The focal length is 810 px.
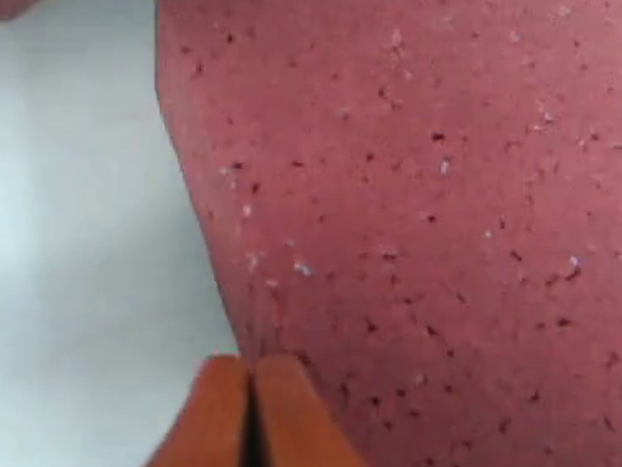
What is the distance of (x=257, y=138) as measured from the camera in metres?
0.125

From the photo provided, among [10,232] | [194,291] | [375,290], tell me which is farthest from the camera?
[194,291]

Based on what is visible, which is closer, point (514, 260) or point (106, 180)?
point (514, 260)

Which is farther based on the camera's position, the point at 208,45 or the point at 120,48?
the point at 120,48

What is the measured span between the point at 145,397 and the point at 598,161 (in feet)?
0.344

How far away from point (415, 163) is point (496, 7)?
0.102ft

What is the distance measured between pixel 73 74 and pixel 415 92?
0.257 ft

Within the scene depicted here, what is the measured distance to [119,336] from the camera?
175mm

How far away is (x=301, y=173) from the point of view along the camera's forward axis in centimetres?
12.5

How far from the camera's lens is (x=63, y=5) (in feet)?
0.552

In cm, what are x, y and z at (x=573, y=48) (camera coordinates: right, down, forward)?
(4.3, -3.1, 13.8)

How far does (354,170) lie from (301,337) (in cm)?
2.7

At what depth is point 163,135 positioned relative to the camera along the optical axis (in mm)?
181

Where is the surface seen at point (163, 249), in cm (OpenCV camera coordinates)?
(-3.3, 0.4, 18.1)

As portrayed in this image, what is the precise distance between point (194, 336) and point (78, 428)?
0.033 m

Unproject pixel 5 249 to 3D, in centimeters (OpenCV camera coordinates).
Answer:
(-6.2, 0.3, 16.1)

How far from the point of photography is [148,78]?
179 mm

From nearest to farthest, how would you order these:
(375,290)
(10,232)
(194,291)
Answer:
(375,290) < (10,232) < (194,291)

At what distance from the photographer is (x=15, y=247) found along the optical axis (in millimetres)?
163

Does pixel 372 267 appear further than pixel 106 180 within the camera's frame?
No

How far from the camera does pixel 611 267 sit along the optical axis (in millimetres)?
132

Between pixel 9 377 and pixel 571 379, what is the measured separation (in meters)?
0.107

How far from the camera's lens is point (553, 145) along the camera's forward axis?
13.4 centimetres
